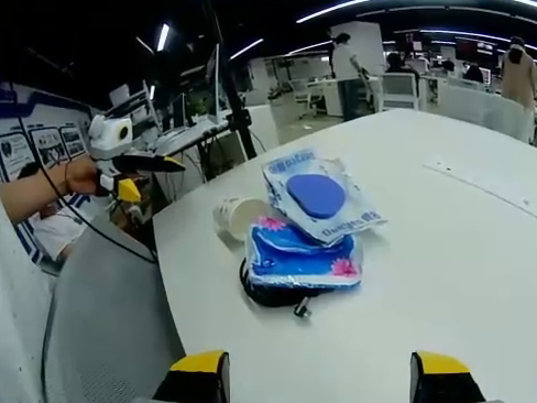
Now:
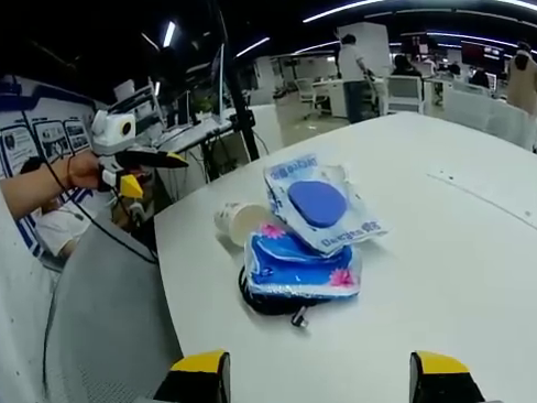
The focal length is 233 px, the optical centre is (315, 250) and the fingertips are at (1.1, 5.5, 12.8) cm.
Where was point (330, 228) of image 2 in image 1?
[330, 219]
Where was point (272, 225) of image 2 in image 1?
[272, 217]
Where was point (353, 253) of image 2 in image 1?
[355, 242]
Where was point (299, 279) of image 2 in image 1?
[301, 269]
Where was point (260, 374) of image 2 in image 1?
[262, 368]
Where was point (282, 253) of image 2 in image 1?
[283, 244]
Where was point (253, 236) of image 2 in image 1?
[253, 227]
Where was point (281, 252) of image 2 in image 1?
[282, 243]
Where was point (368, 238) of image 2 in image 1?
[368, 227]
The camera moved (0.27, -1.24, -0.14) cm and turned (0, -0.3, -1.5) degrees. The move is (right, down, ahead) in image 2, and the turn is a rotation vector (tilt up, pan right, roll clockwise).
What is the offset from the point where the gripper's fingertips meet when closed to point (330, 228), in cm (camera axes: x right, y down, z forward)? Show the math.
In image 1: (330, 219)
Lens distortion: small
With the camera's turn undone = (330, 219) rotated by (0, 0.3, 1.5) degrees = (332, 219)
Parallax in y = 219 - 228 = -9 px, too small to triangulate
Depth: about 31.4 cm
Right of the camera = (x - centre x) * depth / focal length = (330 - 315) * 31.4 / 233 = 2.0 cm
Down from the camera = (y - centre y) * depth / focal length = (228 - 250) * 31.4 / 233 = -3.0 cm
Offset = (right, down, depth) - fingertips = (2.0, -3.0, 31.4) - (1.1, 5.5, 12.8) = (0.9, -8.5, 18.6) cm
If I closed now, would that point be between the fingertips? no
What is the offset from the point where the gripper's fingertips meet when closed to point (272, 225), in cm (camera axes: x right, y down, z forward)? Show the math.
In image 1: (272, 217)
Lens distortion: small
With the camera's turn undone = (272, 217) rotated by (0, 0.3, 1.5) degrees = (274, 216)
Parallax in y = 216 - 225 = -9 px, too small to triangulate
Depth: about 32.6 cm
Right of the camera = (x - centre x) * depth / focal length = (272 - 315) * 32.6 / 233 = -6.0 cm
Down from the camera = (y - centre y) * depth / focal length = (225 - 250) * 32.6 / 233 = -3.5 cm
Offset = (right, down, depth) - fingertips = (-6.0, -3.5, 32.6) - (1.1, 5.5, 12.8) = (-7.1, -9.0, 19.8) cm
If I closed now, would that point be between the fingertips? no
